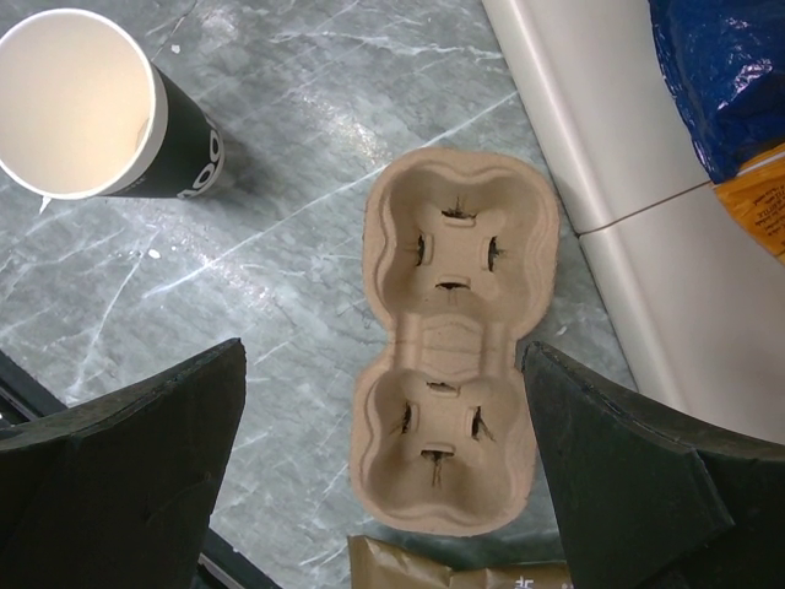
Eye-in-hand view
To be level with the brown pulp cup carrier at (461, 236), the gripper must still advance 5.5 inches.
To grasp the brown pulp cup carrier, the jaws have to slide right.
